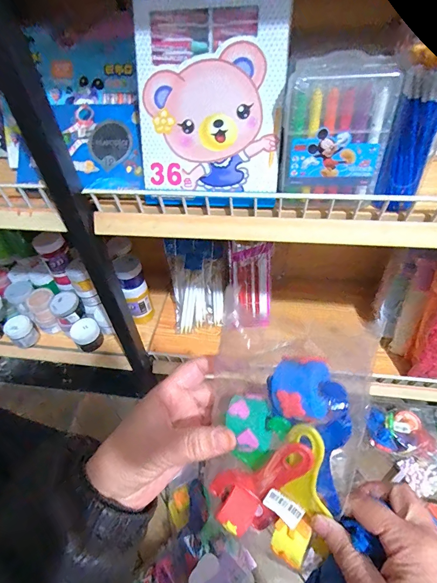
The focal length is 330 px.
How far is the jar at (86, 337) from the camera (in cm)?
75.9
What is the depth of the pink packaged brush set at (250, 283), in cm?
77.1
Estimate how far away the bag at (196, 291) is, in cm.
78.6
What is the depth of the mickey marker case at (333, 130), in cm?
36.9
